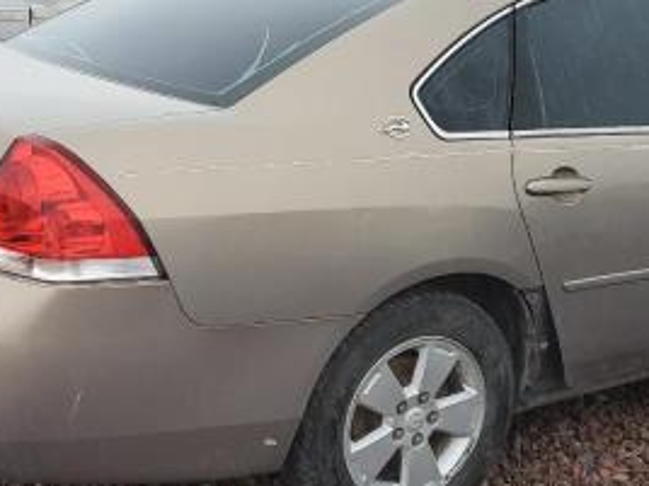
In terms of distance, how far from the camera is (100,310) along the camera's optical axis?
2.47 m

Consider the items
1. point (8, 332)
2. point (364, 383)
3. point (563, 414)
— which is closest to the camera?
point (8, 332)

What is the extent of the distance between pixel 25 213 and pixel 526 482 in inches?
69.0

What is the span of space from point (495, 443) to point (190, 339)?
1.06 metres

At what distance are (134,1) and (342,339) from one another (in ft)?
4.97

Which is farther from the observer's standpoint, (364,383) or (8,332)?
(364,383)

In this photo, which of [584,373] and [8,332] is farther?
[584,373]

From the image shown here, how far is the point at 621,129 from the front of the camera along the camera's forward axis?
3.34 metres

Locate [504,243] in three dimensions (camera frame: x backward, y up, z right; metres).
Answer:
(-3.00, 0.00, 0.46)

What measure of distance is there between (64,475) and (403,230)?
959 millimetres

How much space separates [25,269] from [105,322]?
20 cm

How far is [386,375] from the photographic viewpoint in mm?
2916

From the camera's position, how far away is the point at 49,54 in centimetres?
342

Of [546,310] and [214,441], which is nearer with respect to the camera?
[214,441]

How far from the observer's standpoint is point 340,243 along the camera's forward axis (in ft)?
8.91

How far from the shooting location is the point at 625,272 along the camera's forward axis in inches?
130

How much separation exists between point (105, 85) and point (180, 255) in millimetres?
687

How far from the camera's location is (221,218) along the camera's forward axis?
257cm

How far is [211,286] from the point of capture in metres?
2.57

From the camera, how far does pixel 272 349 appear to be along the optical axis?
8.79 feet

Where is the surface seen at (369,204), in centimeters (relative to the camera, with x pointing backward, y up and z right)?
(-276, 9, 11)

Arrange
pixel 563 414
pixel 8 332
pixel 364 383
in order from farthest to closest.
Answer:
pixel 563 414 → pixel 364 383 → pixel 8 332

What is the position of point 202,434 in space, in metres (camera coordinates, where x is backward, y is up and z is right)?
(-2.67, -0.43, -0.28)
